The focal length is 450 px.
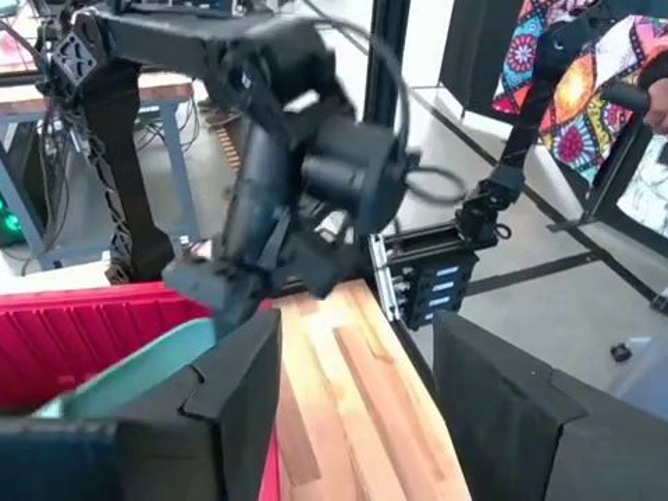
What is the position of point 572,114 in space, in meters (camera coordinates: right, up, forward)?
(1.275, 0.727, 2.433)

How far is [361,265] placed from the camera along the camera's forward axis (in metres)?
0.80

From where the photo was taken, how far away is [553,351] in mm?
1743

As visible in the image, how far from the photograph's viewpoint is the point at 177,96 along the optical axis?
1487 millimetres

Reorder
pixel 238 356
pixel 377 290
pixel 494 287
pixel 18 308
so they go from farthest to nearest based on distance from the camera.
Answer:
pixel 494 287
pixel 377 290
pixel 18 308
pixel 238 356

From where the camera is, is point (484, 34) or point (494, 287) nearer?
point (494, 287)

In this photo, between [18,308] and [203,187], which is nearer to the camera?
[18,308]

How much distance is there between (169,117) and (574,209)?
2.06m

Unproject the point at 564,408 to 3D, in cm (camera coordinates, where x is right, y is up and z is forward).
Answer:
(3.2, -2.2, 6.3)

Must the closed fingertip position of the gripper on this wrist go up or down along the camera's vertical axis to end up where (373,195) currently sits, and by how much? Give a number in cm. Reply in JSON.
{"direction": "up", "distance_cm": 6.1}

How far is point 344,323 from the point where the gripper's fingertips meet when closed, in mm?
640

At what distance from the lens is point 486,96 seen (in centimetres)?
306.4

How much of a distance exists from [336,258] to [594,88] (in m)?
2.44

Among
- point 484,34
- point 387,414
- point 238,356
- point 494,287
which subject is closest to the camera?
point 238,356

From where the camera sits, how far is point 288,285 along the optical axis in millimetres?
777

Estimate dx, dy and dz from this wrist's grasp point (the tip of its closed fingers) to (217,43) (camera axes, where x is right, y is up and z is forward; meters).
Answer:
(-0.089, 0.164, 0.202)

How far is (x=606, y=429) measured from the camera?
56 mm

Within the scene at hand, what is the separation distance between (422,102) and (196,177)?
1.89 m

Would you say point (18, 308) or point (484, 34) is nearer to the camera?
point (18, 308)

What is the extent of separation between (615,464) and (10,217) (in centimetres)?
236.1

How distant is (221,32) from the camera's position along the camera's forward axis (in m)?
0.32

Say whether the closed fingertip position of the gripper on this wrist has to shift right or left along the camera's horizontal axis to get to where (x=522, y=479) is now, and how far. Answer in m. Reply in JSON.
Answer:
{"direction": "right", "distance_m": 0.021}

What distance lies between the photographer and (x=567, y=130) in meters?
2.50

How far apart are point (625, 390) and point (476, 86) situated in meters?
2.48

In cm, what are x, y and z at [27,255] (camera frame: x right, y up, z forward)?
(-138.7, -2.1, 198.6)

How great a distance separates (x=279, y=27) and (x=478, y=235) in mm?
645

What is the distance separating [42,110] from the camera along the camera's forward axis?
1417 millimetres
